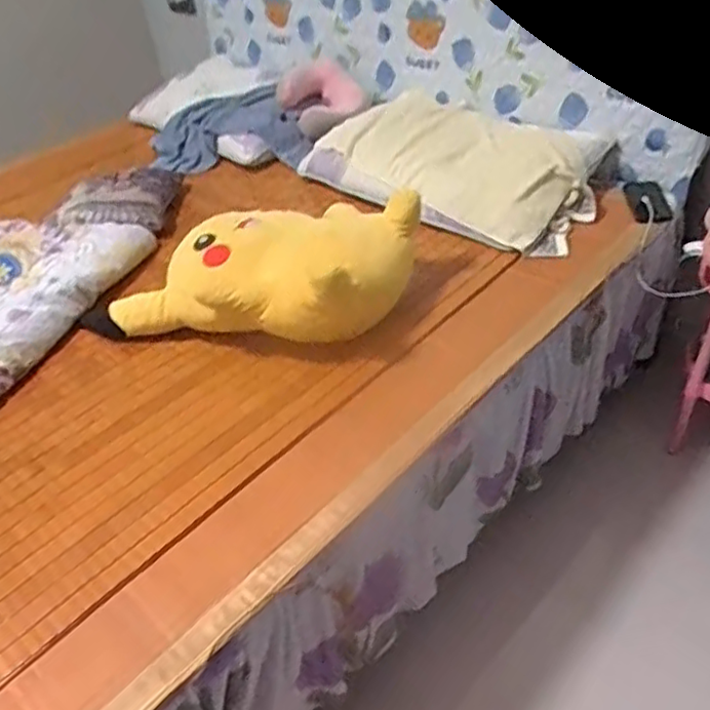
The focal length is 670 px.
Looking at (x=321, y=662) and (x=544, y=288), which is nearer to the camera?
(x=321, y=662)

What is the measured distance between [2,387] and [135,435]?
29.5 centimetres

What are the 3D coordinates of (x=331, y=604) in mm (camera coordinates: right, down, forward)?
(-33, 358, 961)

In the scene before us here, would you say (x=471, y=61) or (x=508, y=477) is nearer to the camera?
(x=508, y=477)

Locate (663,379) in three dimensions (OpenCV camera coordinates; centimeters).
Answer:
(76.1, 6.0, 165.7)

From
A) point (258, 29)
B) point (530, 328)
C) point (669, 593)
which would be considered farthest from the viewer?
point (258, 29)

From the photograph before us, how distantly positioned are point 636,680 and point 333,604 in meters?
0.954

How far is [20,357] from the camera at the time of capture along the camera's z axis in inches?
48.05

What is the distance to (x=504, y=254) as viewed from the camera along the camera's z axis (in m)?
1.374

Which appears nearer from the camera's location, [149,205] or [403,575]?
[403,575]

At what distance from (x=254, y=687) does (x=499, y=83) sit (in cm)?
147.4

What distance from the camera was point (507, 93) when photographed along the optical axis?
5.485 feet

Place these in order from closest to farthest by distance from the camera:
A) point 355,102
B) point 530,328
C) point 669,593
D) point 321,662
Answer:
1. point 321,662
2. point 530,328
3. point 669,593
4. point 355,102

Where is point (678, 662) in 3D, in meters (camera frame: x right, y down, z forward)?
(0.725, 0.689, 1.504)

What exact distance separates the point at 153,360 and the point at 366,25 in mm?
1237

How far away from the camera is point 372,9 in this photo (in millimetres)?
1889

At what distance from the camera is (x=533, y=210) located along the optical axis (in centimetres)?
140.4

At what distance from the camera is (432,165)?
156.1cm

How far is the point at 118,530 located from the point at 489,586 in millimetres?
1092

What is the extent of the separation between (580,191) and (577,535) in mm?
870

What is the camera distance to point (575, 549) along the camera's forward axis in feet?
5.647

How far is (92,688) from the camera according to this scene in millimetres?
782

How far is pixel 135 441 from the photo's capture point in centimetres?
108.2
